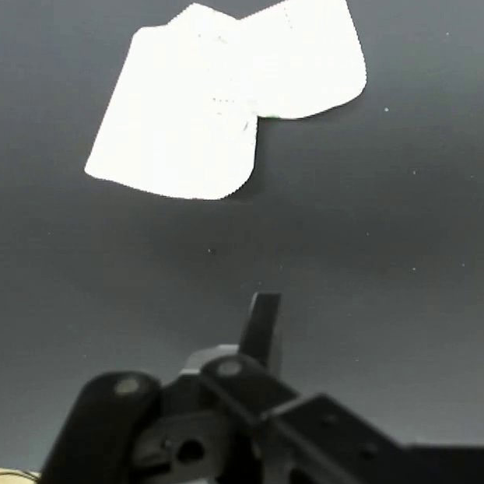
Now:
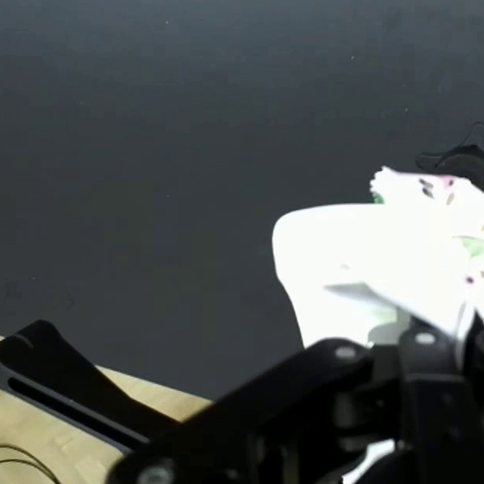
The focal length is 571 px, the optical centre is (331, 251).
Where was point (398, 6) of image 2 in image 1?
[238, 214]
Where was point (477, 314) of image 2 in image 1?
moved
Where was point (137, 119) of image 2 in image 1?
[45, 305]
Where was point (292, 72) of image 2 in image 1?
[165, 264]
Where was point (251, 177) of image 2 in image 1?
[151, 338]
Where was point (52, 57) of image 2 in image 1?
out of view
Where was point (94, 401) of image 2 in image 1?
out of view
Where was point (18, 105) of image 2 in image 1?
out of view
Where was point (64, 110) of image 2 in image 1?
out of view
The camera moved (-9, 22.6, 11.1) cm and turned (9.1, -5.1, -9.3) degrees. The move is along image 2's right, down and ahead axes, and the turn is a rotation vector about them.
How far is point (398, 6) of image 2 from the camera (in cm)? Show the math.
In image 1: (238, 214)
Lens distortion: small
Without the rotation = (238, 214) rotated by (-9.1, 5.1, 9.3) degrees = (289, 294)
Parallax in y = 294 − 6 = 288 px
Pixels from centre = 294 − 251 = 43 px
Depth = (focal length × move down − pixels from centre × move ahead) / parallax = (571 × 22.6 − 43 × 11.1) / 288 = (12904.6 − 477.3) / 288 = 12427.3 / 288 = 43.2 cm
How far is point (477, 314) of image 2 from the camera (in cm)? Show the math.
In image 1: it moved, so can't triangulate
Depth by eye ≈ 14.4 cm
